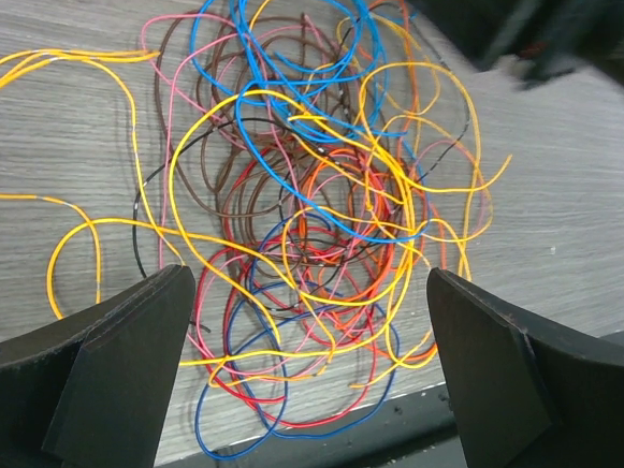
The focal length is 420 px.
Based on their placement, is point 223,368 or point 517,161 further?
point 517,161

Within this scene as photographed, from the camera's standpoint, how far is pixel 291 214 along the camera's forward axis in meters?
0.269

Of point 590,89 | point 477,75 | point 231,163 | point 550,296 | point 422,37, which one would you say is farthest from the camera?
point 590,89

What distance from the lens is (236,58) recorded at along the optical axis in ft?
0.849

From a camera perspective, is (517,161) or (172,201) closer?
(172,201)

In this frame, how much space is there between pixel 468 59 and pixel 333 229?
0.426 feet

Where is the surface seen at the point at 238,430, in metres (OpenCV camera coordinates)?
(-0.042, 0.113, 0.243)

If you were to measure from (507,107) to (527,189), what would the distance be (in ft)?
0.261

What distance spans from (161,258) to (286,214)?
0.261 ft

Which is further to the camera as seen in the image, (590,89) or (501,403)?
(590,89)

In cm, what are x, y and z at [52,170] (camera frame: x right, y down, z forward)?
(-12.8, -3.2, 20.7)

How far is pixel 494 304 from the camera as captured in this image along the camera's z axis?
105 millimetres

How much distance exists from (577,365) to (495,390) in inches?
1.28

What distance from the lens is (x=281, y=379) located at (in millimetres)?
249

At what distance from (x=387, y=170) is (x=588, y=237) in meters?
0.287

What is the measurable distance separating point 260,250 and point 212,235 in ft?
0.095

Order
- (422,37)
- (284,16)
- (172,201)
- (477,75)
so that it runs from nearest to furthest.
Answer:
(172,201) → (284,16) → (422,37) → (477,75)

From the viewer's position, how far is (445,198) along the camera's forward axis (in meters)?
0.340

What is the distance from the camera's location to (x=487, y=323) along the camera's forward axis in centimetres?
9.9

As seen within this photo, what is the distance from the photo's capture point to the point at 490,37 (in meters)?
0.197

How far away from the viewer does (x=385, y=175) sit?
291mm

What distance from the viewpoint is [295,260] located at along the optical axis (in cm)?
26.0

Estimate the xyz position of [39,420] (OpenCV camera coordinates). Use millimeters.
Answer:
(-44, 30, 68)
